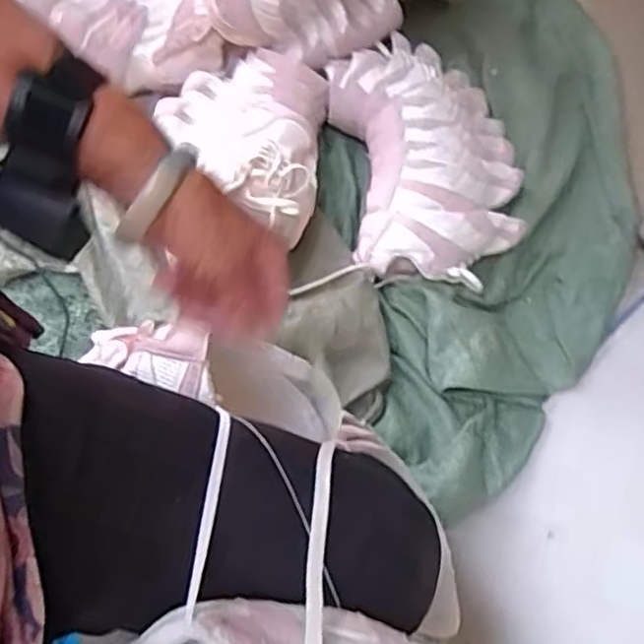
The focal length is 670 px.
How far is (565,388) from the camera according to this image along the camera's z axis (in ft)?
2.746

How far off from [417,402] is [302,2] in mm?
558

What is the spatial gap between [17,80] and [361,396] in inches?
21.24

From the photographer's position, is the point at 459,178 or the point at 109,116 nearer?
the point at 109,116

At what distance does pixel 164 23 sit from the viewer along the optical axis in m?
0.950

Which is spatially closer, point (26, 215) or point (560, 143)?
point (26, 215)

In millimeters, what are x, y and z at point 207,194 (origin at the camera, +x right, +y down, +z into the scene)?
(-61, -68, 359)

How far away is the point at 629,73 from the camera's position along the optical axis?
4.282ft

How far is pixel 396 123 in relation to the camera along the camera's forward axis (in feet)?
2.929

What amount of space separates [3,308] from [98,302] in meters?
0.420

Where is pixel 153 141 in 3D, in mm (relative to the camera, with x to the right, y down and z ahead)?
(-87, -93, 347)

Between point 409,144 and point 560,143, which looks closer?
point 409,144

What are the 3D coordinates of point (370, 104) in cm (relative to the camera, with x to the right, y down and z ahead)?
(6.8, -30.2, 93.9)

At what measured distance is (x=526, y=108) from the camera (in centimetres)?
103.3

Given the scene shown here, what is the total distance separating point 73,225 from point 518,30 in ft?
3.309

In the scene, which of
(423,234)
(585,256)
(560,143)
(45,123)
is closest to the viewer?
(45,123)

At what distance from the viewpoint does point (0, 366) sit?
389mm

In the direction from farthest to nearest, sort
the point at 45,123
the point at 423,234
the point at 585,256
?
the point at 585,256, the point at 423,234, the point at 45,123

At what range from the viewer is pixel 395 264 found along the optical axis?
849mm

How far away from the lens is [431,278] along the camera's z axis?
0.824 m

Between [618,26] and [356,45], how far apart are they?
2.156 feet

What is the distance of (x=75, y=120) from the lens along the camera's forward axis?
1.114 ft

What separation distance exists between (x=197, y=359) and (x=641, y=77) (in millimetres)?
1189
